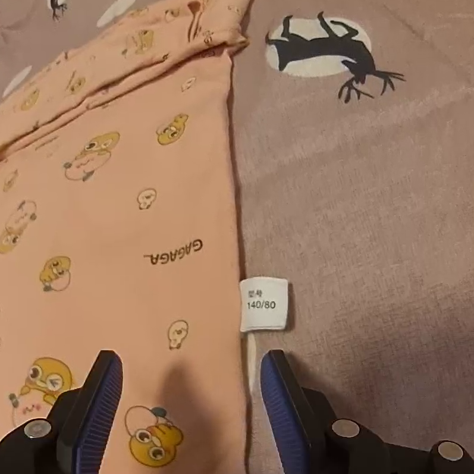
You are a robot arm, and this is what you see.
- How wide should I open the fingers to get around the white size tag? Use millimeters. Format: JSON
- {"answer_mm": 18}
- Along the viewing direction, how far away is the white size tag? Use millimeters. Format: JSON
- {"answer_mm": 136}
